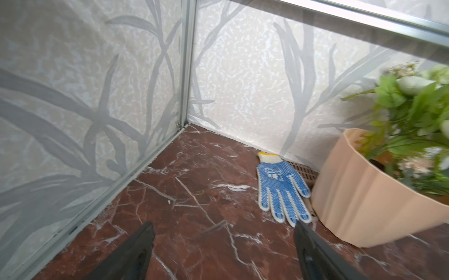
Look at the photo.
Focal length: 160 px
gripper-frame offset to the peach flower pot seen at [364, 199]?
Right by 25.1 cm, down by 12.7 cm and forward by 14.2 cm.
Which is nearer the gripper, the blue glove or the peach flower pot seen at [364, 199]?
The peach flower pot.
